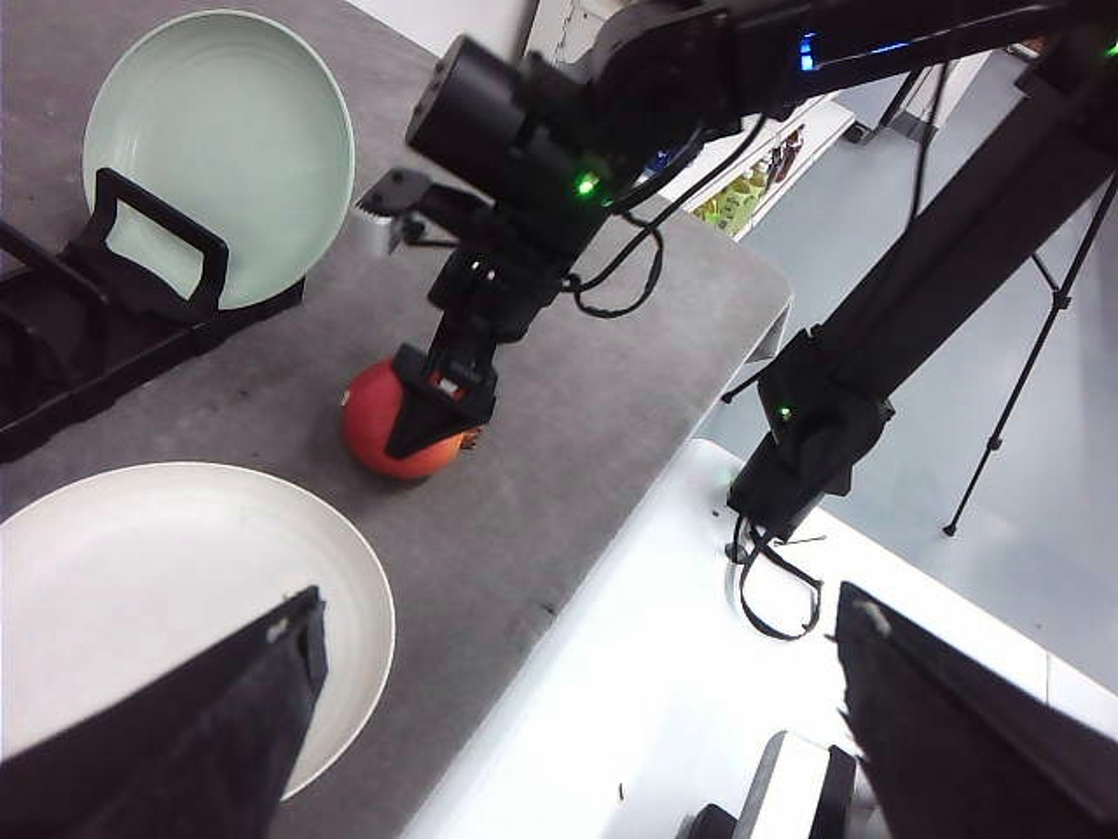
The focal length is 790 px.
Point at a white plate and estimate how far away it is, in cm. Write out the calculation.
Position in the image: (222, 114)
Endpoints: (119, 63), (337, 232)
Size in the image = √((337 − 119)² + (232 − 63)²) = 276 px
True size ≈ 19.9 cm
Depth = focal length × true size / size in the image = 790 × 19.9 / 276 = 57.0 cm
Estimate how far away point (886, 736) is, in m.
0.105
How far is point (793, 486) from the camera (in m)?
0.578
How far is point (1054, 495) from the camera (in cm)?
231.4
